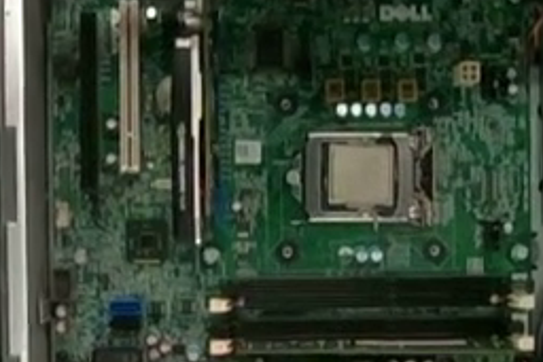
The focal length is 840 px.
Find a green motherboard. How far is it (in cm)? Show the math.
Pixel: (363, 96)
Edge pixels: (54, 164), (531, 164)
Apparent span = 531 - 54 = 477 px
Real span ≈ 24.3 cm
Depth = focal length × real span / apparent span = 840 × 24.3 / 477 = 42.8 cm
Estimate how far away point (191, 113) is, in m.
0.36
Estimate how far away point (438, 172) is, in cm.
42.5
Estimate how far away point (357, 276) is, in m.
0.42
